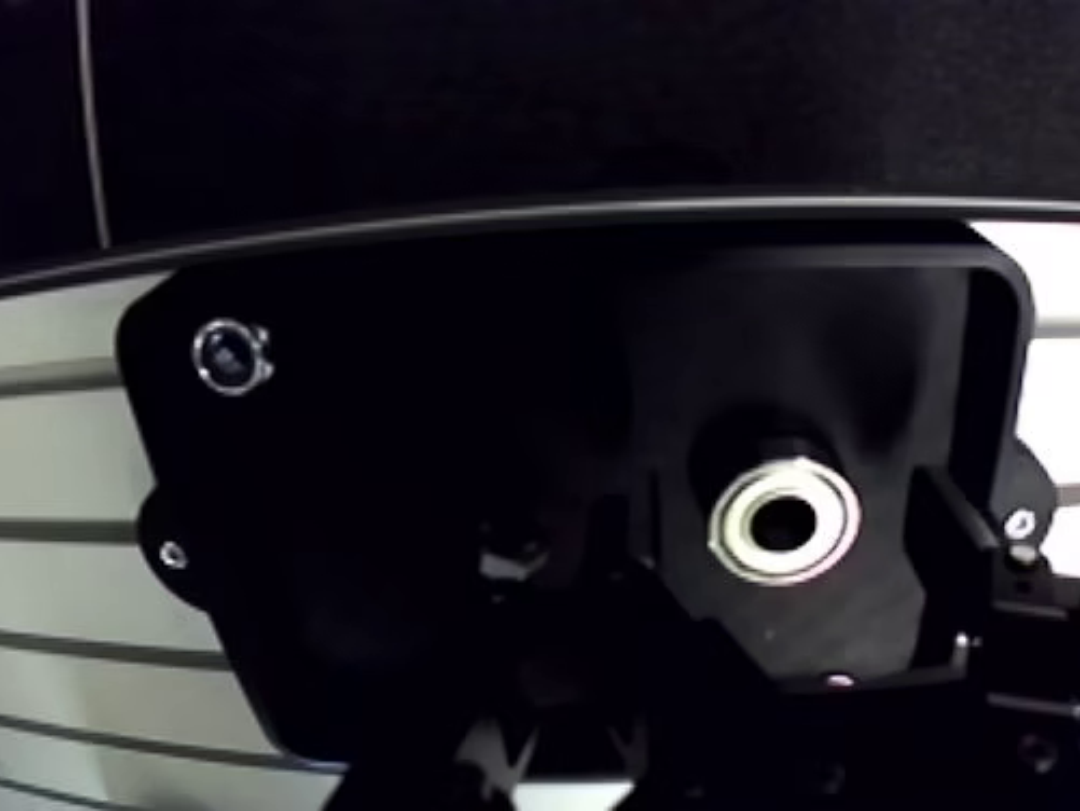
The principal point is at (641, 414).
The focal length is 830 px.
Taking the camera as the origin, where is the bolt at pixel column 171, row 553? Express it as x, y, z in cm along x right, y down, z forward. [-12.7, 3.8, 19.5]
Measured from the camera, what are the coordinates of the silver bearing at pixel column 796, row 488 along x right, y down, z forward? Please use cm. [3.4, 1.6, 18.0]
